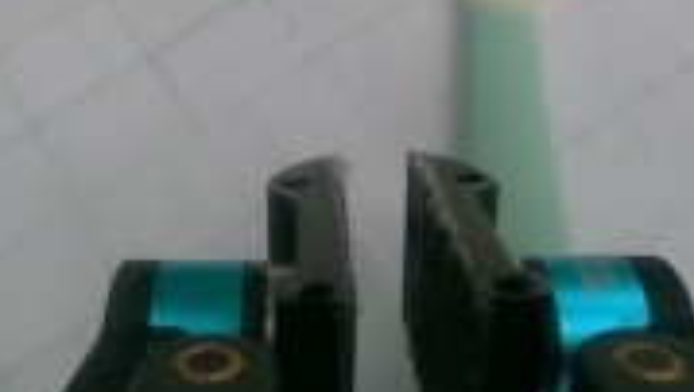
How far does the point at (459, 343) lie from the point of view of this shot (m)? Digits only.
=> 0.081
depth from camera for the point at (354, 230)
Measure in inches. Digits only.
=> 5.3
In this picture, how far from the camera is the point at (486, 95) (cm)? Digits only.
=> 14.2
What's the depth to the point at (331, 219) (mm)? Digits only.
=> 87
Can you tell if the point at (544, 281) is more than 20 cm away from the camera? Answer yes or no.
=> no
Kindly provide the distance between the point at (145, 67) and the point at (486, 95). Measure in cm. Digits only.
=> 6.1
